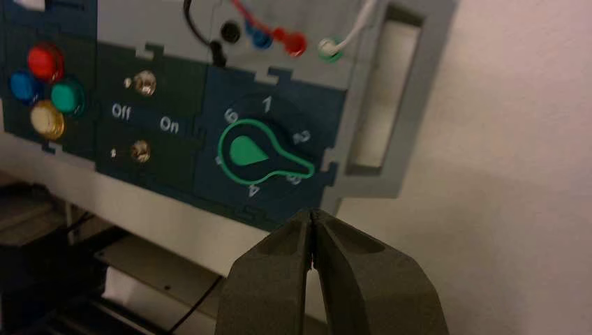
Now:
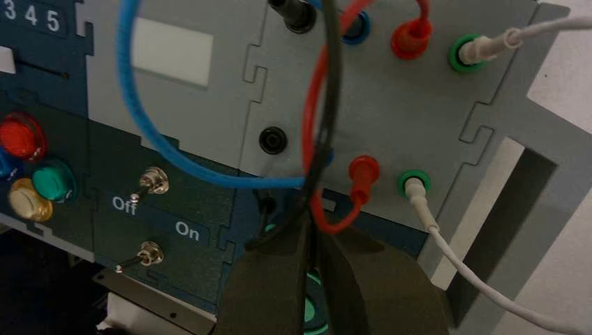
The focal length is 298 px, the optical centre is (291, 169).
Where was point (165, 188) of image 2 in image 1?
[153, 89]
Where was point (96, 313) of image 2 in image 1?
[95, 280]
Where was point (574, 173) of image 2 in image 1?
[436, 22]
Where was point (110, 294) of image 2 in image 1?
[109, 269]
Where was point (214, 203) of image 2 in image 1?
[190, 95]
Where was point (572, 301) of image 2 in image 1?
[502, 196]
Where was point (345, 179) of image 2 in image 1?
[283, 55]
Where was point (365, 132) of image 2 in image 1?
[293, 15]
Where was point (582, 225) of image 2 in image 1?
[498, 123]
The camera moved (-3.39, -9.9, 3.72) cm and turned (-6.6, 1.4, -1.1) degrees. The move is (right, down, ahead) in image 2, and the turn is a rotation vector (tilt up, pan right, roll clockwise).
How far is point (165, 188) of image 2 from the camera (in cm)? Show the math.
Same point in image 1: (153, 89)
Lens distortion: small
Without the rotation = (153, 89) rotated by (6.6, -1.4, 1.1) degrees = (140, 47)
Shift in y = 47 - 188 = -141 px
Pixels from centre = 47 - 169 = -122 px
Depth = (focal length × move down - pixels from centre × move ahead) / shift = (298 × (-9.9) - (-122) × 3.72) / (-141) = (-2950.2 - (-453.84)) / (-141) = -2496.36 / (-141) = 17.7 cm
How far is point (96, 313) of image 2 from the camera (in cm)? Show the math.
Same point in image 1: (95, 280)
Lens distortion: small
Without the rotation = (95, 280) rotated by (6.6, -1.4, 1.1) degrees = (90, 240)
Shift in y = 240 - 313 = -73 px
Pixels from centre = 240 - 169 = 71 px
Depth = (focal length × move down - pixels from centre × move ahead) / shift = (298 × (-9.9) - 71 × 3.72) / (-73) = (-2950.2 - 264.12) / (-73) = -3214.32 / (-73) = 44.0 cm
